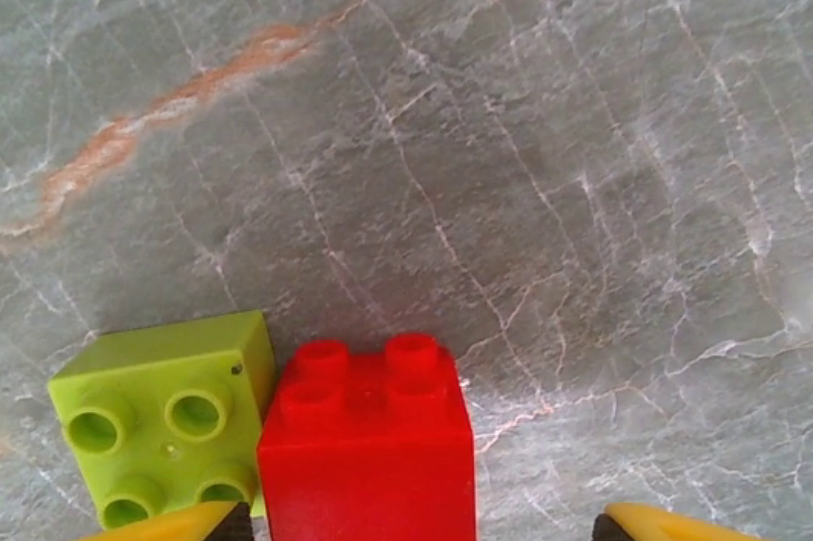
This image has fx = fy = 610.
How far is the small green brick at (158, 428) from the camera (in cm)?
9.1
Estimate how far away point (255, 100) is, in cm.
10.0
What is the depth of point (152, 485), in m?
0.099
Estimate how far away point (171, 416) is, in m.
0.092
